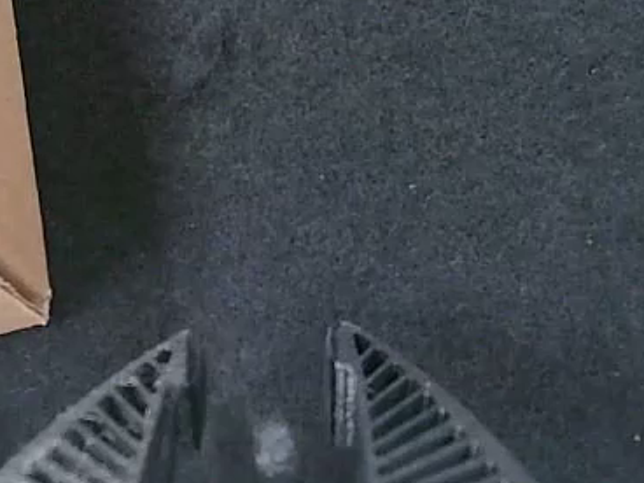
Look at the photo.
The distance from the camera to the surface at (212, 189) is 0.162 meters.
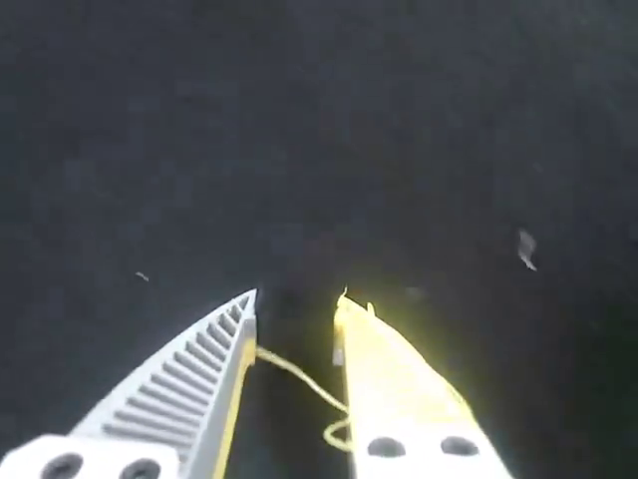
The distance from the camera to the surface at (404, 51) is 0.132 meters.
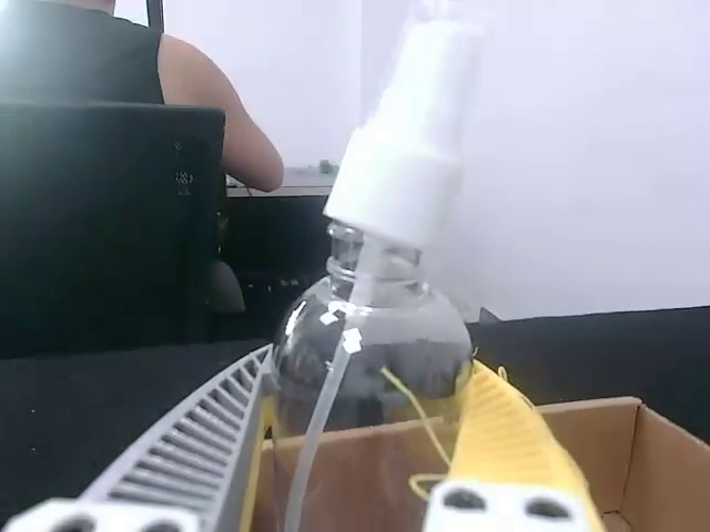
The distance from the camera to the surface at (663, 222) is 0.844 meters.
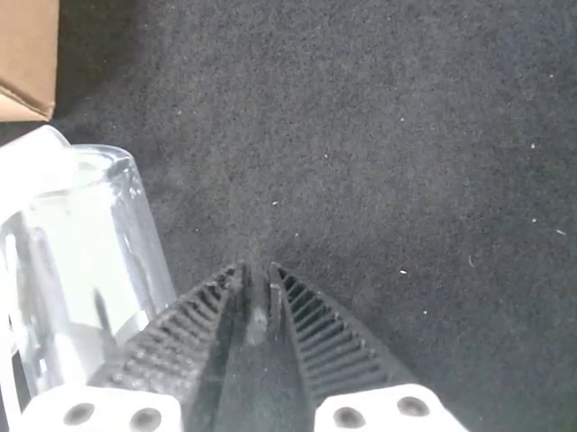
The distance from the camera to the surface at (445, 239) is 0.151 meters.
